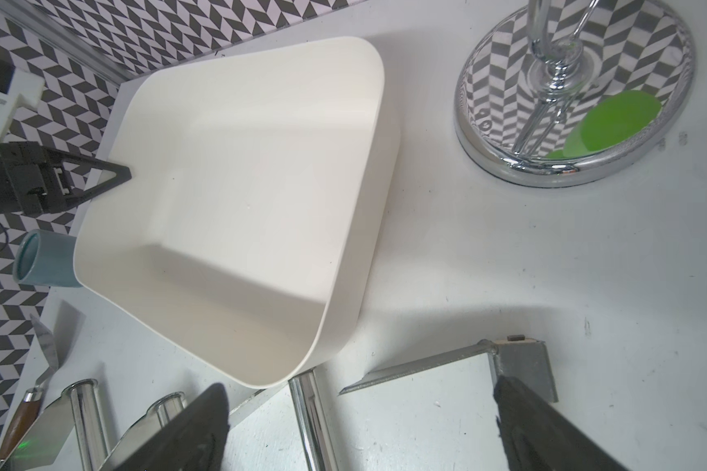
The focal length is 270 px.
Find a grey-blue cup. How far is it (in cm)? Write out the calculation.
Location: (45, 253)
Edges: (46, 285), (50, 231)
Span in the image = √((50 − 46)² + (285 − 231)²) = 54 px
Physical span ≈ 7.6 cm
Depth = focal length × physical span / span in the image = 270 × 7.6 / 54 = 38.0 cm
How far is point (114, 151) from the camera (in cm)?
36.2
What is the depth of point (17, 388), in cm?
47.5
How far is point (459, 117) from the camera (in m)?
0.240
